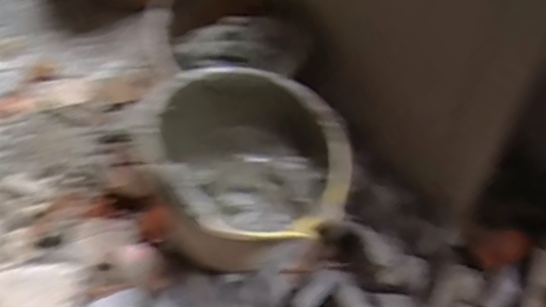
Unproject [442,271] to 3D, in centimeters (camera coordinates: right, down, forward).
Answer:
(24.6, 17.1, 81.7)

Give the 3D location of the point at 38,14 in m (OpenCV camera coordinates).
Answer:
(-0.557, -0.330, 1.338)

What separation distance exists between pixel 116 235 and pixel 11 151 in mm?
292

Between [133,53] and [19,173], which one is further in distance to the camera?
[133,53]

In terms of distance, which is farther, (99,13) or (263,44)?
(99,13)

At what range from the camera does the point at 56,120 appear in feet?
3.52

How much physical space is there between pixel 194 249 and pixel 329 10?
0.49 metres

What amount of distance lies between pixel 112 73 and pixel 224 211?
0.51m

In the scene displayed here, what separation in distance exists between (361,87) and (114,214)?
18.66 inches

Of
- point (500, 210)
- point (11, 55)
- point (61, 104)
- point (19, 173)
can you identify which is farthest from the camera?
point (11, 55)

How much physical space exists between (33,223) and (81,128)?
20.7 cm

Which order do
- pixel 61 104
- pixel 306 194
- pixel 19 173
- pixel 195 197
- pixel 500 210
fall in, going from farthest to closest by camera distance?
pixel 61 104 > pixel 19 173 > pixel 500 210 > pixel 306 194 > pixel 195 197

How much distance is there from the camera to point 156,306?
81.8 centimetres

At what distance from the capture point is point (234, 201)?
790 mm

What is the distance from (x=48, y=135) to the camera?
1053 millimetres

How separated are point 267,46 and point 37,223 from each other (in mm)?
481

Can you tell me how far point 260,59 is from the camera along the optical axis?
0.95m

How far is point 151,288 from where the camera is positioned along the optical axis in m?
0.84

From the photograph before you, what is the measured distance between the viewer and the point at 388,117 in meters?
0.94

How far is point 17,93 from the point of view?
1.14m

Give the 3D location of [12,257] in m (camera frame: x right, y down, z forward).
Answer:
(-0.402, 0.161, 0.871)

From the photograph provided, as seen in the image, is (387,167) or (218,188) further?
(387,167)

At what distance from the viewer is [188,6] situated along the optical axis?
3.924 ft
